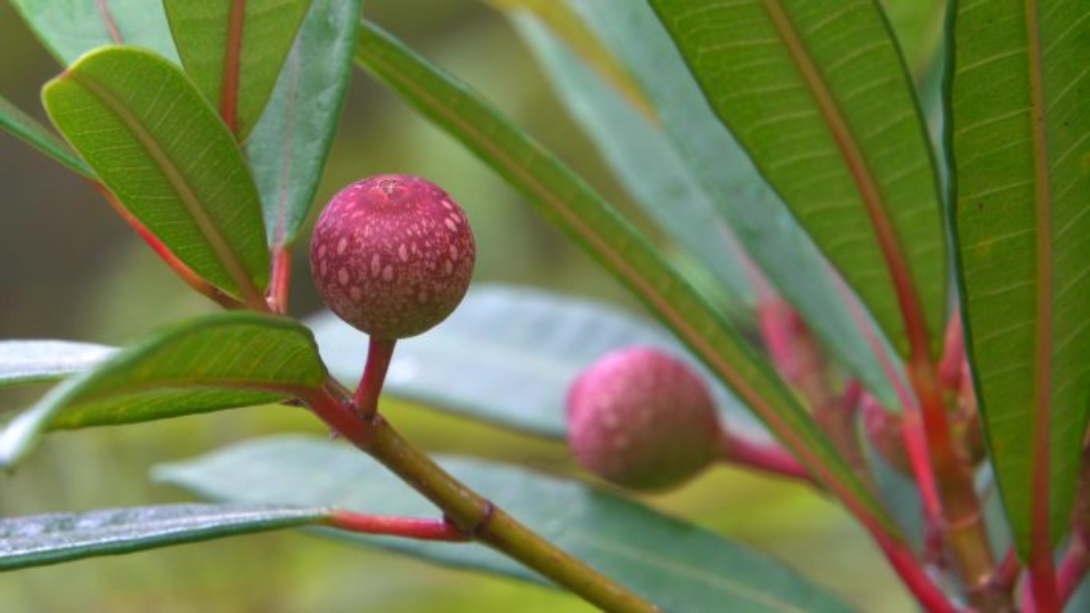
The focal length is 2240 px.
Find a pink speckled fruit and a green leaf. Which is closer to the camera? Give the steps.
Pink speckled fruit: at (392, 255), depth: about 17.0 cm
Green leaf: at (611, 252), depth: about 20.8 cm
Depths: 17.0 < 20.8
Closer: pink speckled fruit
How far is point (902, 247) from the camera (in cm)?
20.3
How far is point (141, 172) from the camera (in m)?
0.170
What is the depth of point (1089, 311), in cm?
18.7
